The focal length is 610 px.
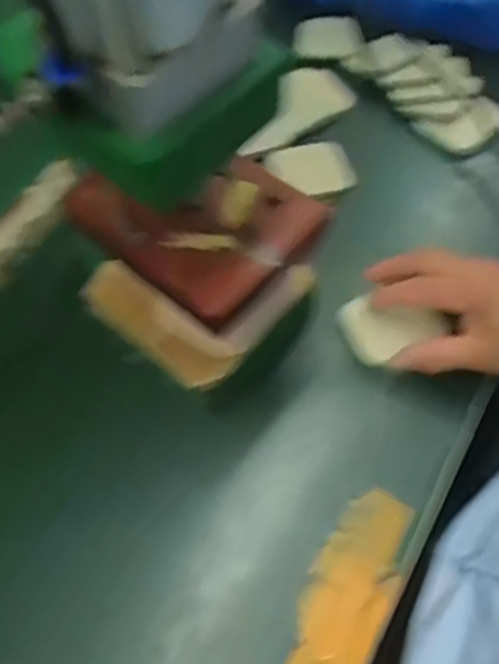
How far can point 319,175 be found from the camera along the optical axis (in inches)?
22.72

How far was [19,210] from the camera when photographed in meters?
0.57

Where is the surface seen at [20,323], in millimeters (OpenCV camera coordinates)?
(-201, -8, 535)

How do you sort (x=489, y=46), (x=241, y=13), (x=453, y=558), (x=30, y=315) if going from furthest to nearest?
(x=489, y=46) > (x=30, y=315) > (x=453, y=558) > (x=241, y=13)

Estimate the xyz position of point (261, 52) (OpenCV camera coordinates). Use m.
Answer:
(0.006, -0.136, 0.292)

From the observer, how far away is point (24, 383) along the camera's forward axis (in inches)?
21.64

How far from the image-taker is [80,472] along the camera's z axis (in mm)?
570

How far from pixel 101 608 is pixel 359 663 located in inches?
11.00

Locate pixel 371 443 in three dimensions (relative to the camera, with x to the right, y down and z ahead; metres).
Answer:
(0.101, 0.092, 0.503)

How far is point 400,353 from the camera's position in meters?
0.44

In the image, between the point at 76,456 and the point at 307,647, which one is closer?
the point at 307,647

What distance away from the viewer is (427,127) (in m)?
0.60

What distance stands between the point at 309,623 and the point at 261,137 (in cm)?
50.8

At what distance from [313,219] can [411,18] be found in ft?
1.59

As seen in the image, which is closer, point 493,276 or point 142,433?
point 493,276

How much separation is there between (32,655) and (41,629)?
2.0 centimetres

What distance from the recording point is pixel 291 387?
19.95 inches

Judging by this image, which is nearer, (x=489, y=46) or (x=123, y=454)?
(x=123, y=454)

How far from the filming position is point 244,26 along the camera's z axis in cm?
27.7

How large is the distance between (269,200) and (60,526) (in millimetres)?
377

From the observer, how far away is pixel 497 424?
569 mm

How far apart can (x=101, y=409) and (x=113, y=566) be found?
14.4 cm

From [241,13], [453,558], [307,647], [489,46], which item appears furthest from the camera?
[489,46]
